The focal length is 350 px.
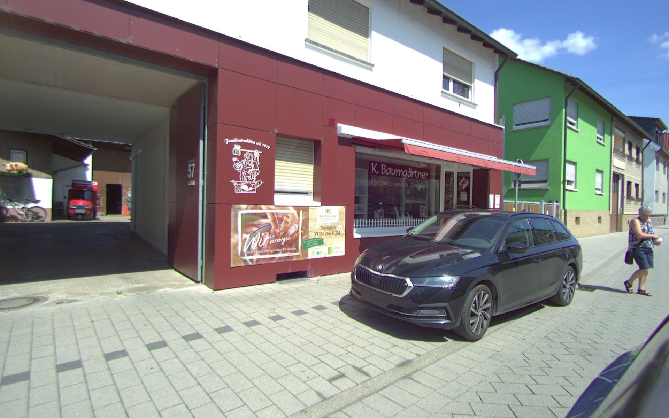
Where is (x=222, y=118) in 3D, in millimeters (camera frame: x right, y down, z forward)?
(-1737, -1343, 5609)

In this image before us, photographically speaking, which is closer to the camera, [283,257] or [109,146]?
[283,257]

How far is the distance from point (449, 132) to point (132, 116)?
837 centimetres

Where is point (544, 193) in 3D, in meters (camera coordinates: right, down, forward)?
(10.25, -0.54, 16.57)

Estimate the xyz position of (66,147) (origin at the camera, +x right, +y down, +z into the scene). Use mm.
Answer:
(-13191, -2743, 17271)

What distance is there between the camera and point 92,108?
814 centimetres

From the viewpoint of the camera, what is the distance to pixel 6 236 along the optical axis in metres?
10.2

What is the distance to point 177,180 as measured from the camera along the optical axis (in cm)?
713

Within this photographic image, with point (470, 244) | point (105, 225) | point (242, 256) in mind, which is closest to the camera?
point (470, 244)

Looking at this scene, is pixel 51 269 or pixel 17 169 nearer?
pixel 51 269

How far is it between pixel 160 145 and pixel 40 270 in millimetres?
4042

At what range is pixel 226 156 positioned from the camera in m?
5.67

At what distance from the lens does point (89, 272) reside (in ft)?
21.7

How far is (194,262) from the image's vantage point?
6.24 meters

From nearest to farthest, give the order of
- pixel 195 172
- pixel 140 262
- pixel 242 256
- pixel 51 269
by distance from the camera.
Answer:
pixel 242 256, pixel 195 172, pixel 51 269, pixel 140 262

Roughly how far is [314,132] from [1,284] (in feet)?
18.9

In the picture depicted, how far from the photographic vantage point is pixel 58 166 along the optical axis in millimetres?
20490

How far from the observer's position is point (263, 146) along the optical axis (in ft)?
19.8

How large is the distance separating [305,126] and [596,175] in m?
19.9

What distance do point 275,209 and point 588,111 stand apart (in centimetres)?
1940

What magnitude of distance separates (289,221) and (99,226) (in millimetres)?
10994

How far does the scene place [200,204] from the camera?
6.00 metres

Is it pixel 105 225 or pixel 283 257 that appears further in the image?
pixel 105 225
